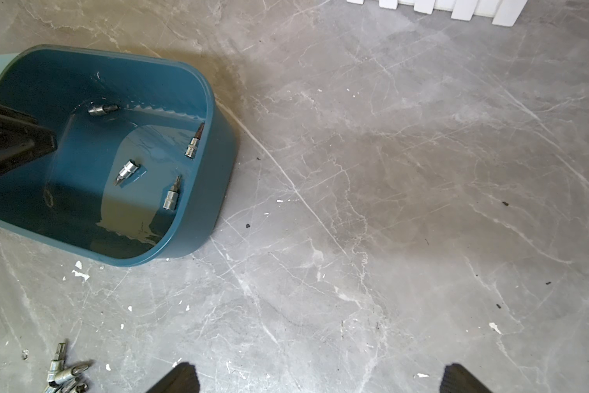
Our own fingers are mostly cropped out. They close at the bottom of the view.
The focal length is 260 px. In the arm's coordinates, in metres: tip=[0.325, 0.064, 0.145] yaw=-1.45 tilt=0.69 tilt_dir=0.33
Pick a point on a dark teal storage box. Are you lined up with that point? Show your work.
Dark teal storage box: at (58, 200)
Spot straight below the gripper: (342, 323)
Offset right in the picture ≈ -0.322 m
Offset up in the picture ≈ 0.118 m
Picture right, in the arm's axes = (cos(yaw), sin(yaw)) = (cos(-1.45), sin(-1.45)) = (0.121, -0.993)
Picture up, in the arm's axes = (-sin(yaw), cos(yaw)) = (0.993, 0.121)
Move = offset right × picture right + offset up × picture up = -0.322 × (0.121, -0.993) + 0.118 × (0.993, 0.121) = (0.078, 0.334) m
New position = tip + move = (0.325, 0.064) + (0.078, 0.334) = (0.403, 0.398) m
Distance to move = √(0.078² + 0.334²) = 0.343 m
Lined up (within 0.02 m)? 0.343 ≥ 0.02, so no
